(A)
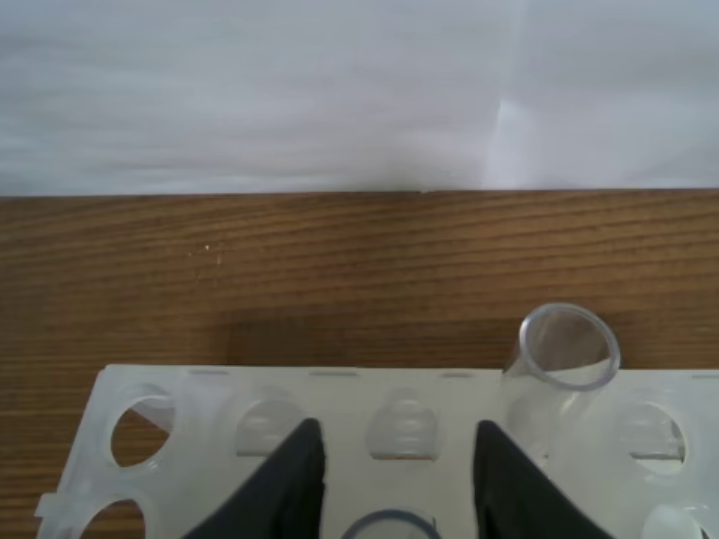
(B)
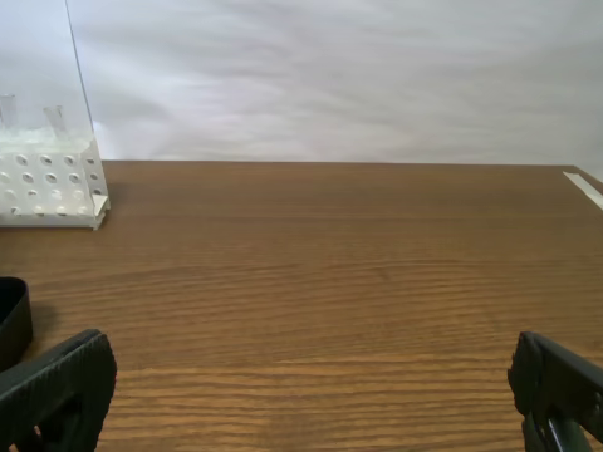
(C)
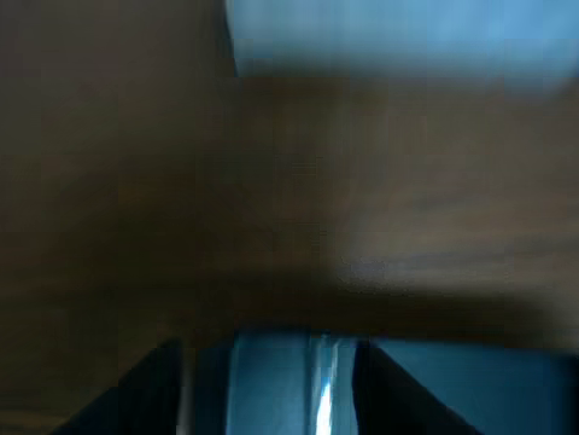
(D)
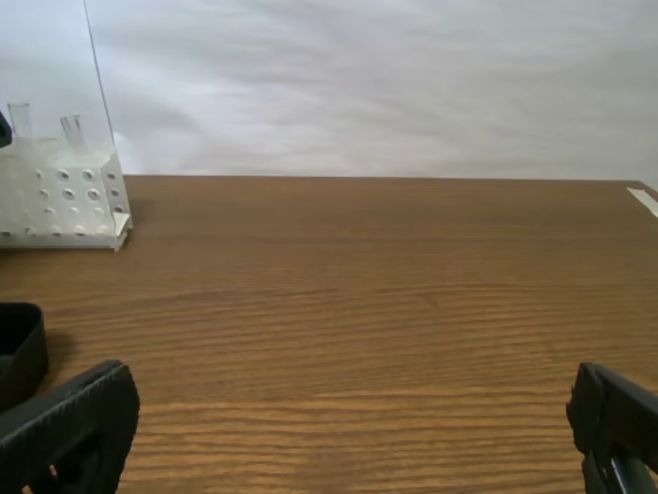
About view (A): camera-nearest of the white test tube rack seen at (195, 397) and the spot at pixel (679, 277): The white test tube rack seen at (195, 397).
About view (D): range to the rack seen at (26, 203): 42.3 cm.
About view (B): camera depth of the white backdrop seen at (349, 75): 57.3 cm.
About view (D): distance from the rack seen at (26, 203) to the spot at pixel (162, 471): 29.6 cm.
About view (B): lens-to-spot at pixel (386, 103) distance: 59.9 cm.
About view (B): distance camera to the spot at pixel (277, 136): 61.2 cm.
